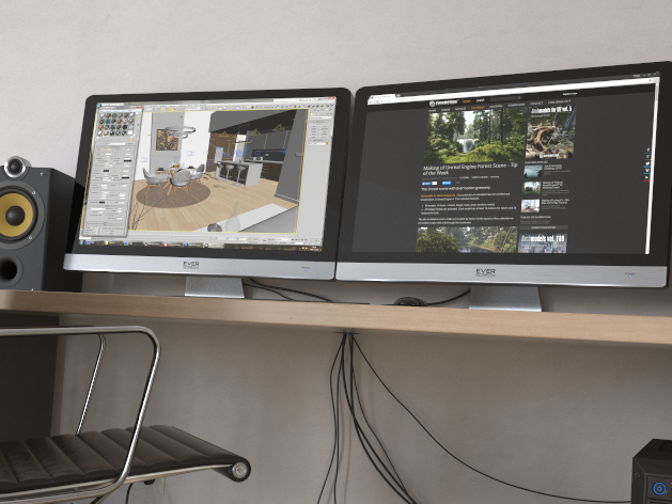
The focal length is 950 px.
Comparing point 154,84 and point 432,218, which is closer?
point 432,218

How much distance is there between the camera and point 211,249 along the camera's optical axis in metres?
2.26

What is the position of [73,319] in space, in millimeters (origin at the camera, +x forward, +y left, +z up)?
(2593, 725, -187)

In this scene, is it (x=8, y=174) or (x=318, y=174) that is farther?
(x=8, y=174)

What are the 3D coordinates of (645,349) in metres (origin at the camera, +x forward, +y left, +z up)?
(2.03, -0.66, -0.21)

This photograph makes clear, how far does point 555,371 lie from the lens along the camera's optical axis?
2.09 metres

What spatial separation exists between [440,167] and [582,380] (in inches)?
22.1

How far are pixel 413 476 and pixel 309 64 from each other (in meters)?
1.05

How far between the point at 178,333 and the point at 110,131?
546 mm

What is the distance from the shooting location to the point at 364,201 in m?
2.17

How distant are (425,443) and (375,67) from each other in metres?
0.91

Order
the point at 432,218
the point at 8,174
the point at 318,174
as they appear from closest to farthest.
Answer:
1. the point at 432,218
2. the point at 318,174
3. the point at 8,174

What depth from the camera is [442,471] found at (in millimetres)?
2158

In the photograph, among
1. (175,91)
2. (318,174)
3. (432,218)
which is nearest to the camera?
(432,218)

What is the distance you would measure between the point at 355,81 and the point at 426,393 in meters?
0.78

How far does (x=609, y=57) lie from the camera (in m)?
2.13

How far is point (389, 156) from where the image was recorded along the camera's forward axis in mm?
2166

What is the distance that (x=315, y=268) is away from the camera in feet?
7.14

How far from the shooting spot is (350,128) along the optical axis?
2.25m

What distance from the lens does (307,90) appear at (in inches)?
89.8

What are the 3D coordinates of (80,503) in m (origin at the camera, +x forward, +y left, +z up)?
(2.52, 0.69, -0.68)

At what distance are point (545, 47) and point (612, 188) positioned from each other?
435 mm

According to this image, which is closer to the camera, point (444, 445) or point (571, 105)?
point (571, 105)
